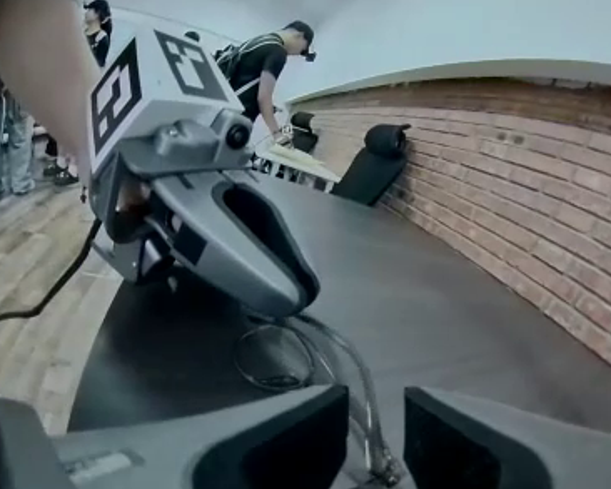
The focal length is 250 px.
The 3D distance between the surface at [491, 79] and the surface at [326, 376] comes to 1192 mm.
In camera coordinates, the surface at [294, 202] has a depth of 641 mm.
As the crow flies, the surface at [294, 202] to the surface at [177, 105] is 510 mm.
The camera depth at the surface at [573, 112] is 435 mm.
